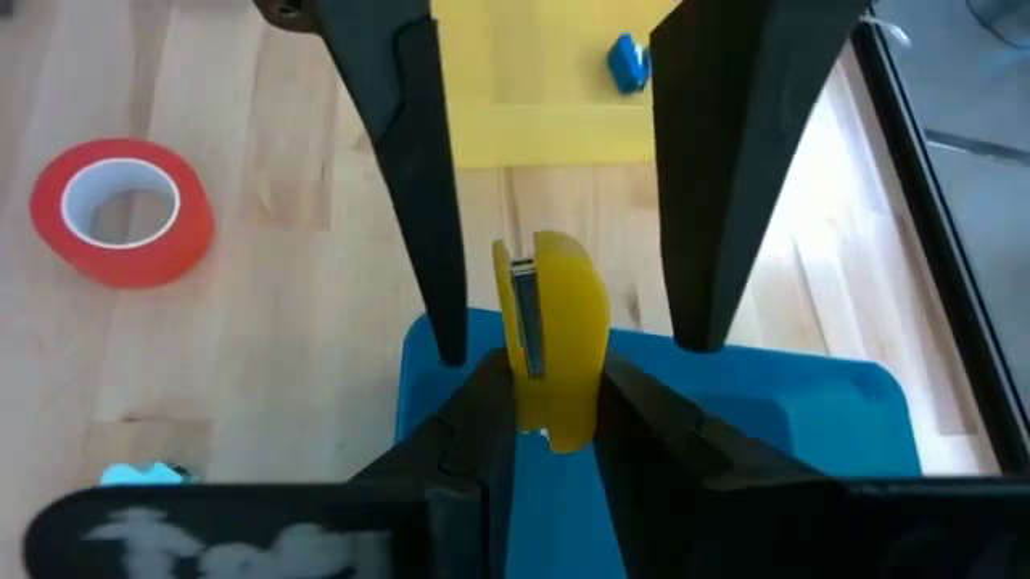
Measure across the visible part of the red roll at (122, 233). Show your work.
True size ≈ 6.5 cm
Edge pixels: (122, 139), (122, 287)
Apparent size = 287 - 139 = 148 px
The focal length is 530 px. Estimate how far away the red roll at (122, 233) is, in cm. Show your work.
Distance = focal length · true size / apparent size = 530 · 6.5 / 148 = 23.3 cm
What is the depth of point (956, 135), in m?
2.192
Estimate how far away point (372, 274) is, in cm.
27.0
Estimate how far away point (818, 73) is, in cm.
8.4
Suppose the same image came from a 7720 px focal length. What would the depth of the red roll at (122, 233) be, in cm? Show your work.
Distance = focal length · true size / apparent size = 7720 · 6.5 / 148 = 339.1 cm
